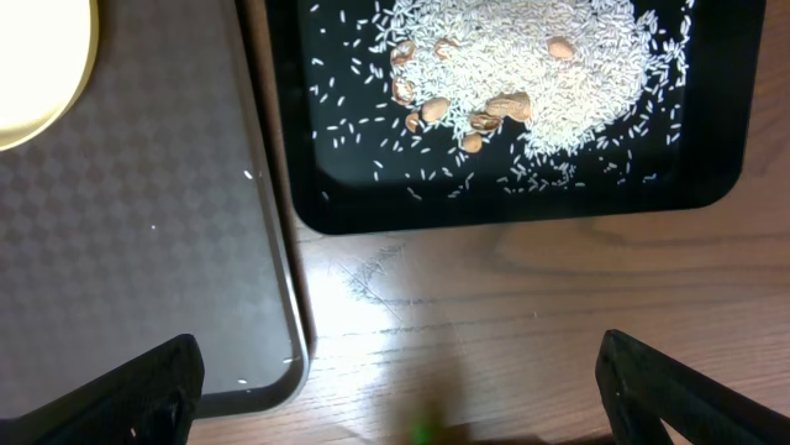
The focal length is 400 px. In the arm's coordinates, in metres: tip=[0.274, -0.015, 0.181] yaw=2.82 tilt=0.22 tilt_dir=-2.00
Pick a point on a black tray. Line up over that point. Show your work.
Black tray: at (347, 203)
Where the gripper would land: (386, 219)
Offset right in the image ≈ -0.027 m
Offset up in the image ≈ 0.008 m
Image right, in the arm's axes = (cos(yaw), sin(yaw)) = (cos(2.82), sin(2.82)) = (-0.949, 0.316)
Image up, in the arm's axes = (-sin(yaw), cos(yaw)) = (-0.316, -0.949)
Move = offset right * image right + offset up * image up = -0.027 * (-0.949, 0.316) + 0.008 * (-0.316, -0.949) = (0.023, -0.016) m
Target = tip + move = (0.274, -0.015) + (0.023, -0.016) = (0.297, -0.031) m
Distance to move = sqrt(0.023^2 + (-0.016)^2) = 0.028 m
Lined up already (within 0.02 m)? 0.028 >= 0.02, so no
